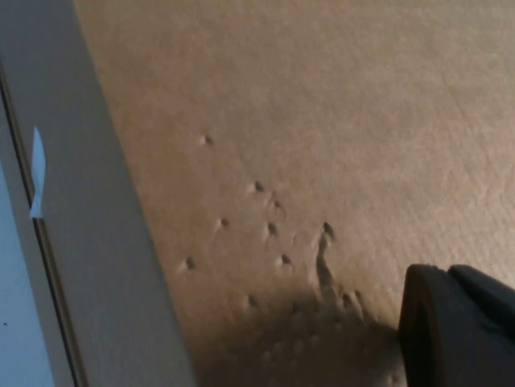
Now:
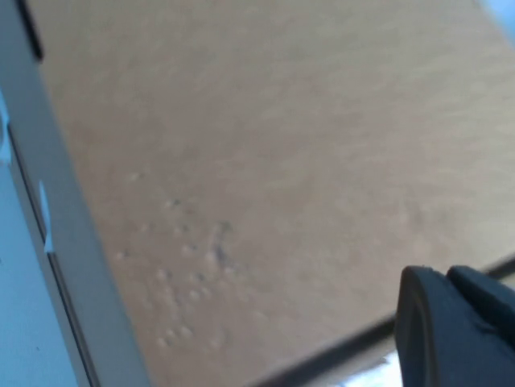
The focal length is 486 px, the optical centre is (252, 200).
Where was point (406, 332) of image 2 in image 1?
on the gripper
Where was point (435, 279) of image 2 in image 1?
on the gripper
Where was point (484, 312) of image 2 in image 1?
on the gripper
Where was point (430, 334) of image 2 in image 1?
on the gripper
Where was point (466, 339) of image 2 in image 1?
on the gripper
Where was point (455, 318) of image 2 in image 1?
on the gripper
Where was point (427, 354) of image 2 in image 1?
on the gripper
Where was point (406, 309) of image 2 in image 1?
on the gripper
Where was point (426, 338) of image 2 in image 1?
on the gripper
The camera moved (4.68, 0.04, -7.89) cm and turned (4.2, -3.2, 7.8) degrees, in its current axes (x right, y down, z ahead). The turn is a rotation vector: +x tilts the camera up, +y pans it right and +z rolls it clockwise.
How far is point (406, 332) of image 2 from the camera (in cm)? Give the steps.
Match in image 1: it moves with the camera, so can't triangulate
Depth by eye ≈ 10.9 cm
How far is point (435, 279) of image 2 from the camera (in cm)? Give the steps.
Match in image 1: it moves with the camera, so can't triangulate
Depth by eye ≈ 10.5 cm
